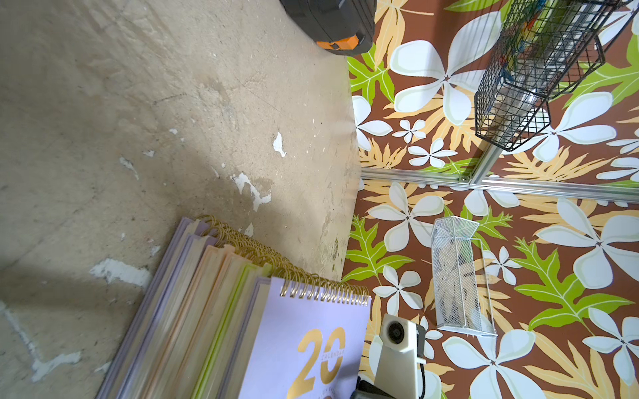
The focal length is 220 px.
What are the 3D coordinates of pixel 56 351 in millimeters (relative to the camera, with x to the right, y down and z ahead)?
(-117, 63, 99)

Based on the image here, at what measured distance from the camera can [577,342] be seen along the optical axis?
548mm

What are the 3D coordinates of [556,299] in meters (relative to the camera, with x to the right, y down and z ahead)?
(0.638, 0.249, 0.598)

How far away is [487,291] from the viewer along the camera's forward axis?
2.051 feet

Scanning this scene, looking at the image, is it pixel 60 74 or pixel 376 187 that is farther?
pixel 376 187

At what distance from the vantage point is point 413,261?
69.9cm

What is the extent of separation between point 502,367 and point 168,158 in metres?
0.79

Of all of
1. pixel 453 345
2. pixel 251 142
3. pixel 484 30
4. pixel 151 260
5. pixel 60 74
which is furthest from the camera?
pixel 453 345

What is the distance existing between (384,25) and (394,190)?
492 mm

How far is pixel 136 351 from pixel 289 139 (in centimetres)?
22.3

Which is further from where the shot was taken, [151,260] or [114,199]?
[151,260]

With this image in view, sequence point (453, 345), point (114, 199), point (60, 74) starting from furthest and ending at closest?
point (453, 345) → point (114, 199) → point (60, 74)

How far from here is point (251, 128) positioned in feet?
0.67

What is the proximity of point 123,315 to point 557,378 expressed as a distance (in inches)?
33.26

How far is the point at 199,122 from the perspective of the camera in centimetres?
15.0

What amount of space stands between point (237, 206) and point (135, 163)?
0.294 feet

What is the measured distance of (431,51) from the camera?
0.48 m

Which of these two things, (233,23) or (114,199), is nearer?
(114,199)

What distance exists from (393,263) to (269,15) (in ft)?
2.19

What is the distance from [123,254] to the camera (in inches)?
4.65

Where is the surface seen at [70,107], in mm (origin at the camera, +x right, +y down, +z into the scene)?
(-103, -36, 92)

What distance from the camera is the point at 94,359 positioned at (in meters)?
0.11

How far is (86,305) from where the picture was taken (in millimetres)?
107
